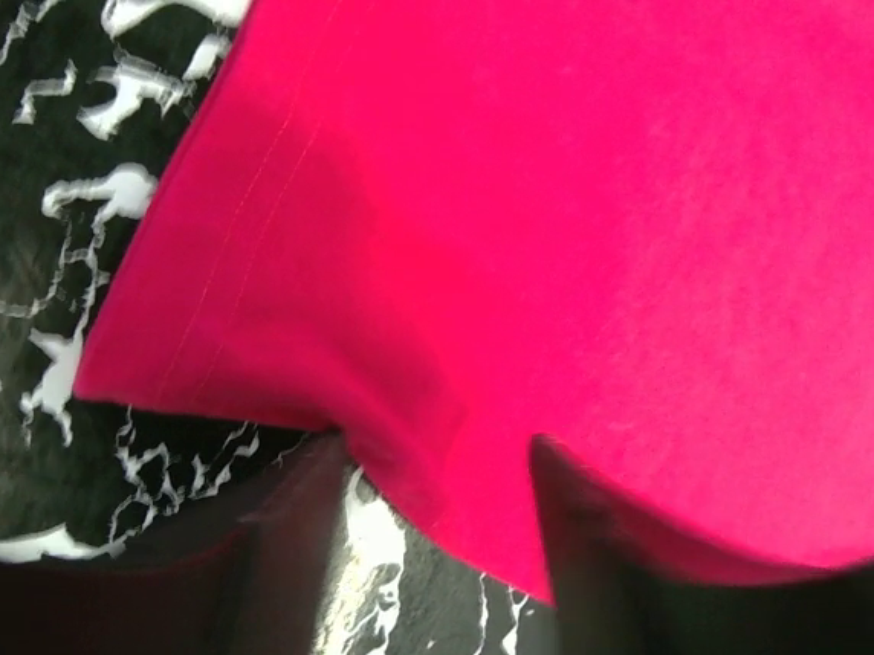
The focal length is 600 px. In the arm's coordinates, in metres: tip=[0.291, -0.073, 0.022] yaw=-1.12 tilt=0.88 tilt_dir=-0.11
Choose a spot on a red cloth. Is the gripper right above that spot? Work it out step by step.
Red cloth: pixel (618, 228)
Spot straight below the gripper: (403, 435)
Gap right in the image ≈ 0.079 m
Gap up in the image ≈ 0.060 m
Image right, in the arm's axes = (cos(yaw), sin(yaw)) = (cos(-1.12), sin(-1.12)) = (0.436, -0.900)
Image up, in the arm's axes = (-sin(yaw), cos(yaw)) = (0.900, 0.436)
Move = gap right · image right + gap up · image up = 0.079 · (0.436, -0.900) + 0.060 · (0.900, 0.436) = (0.088, -0.045) m
New position = tip + move = (0.291, -0.073) + (0.088, -0.045) = (0.379, -0.118) m
Length of the move = √(0.088² + (-0.045)²) = 0.099 m
Lined up (within 0.02 m)? 0.099 ≥ 0.02, so no
